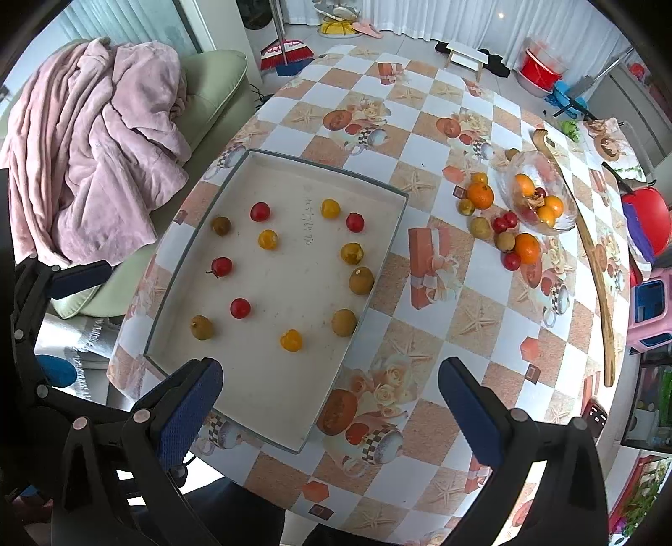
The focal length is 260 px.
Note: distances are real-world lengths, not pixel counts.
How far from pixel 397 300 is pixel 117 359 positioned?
39.1cm

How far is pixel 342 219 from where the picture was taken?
0.951 feet

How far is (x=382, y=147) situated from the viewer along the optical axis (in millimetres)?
317

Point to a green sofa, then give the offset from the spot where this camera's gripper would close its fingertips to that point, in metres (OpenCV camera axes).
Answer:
[210, 80], offset (-0.354, -0.649, 0.391)

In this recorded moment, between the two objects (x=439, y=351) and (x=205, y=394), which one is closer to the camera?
(x=205, y=394)

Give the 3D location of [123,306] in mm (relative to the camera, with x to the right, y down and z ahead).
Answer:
(-652, 63, 627)

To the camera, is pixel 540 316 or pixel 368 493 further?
pixel 540 316

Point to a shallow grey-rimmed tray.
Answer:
[380, 256]

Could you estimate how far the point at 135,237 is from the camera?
1.624 feet

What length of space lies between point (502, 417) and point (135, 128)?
0.69 meters

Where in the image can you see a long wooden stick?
(597, 269)

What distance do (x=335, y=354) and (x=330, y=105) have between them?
37.2 centimetres

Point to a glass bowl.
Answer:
[540, 198]

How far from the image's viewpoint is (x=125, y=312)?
2.128ft

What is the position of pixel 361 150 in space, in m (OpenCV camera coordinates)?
(0.044, -0.186, 0.318)

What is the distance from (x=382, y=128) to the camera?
32.6 cm

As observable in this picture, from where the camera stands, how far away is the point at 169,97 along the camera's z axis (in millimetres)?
394

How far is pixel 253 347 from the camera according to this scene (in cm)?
26.5

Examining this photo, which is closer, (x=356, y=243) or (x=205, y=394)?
(x=205, y=394)

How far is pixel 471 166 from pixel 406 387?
31.0 cm

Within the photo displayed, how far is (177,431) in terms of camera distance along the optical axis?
0.06m
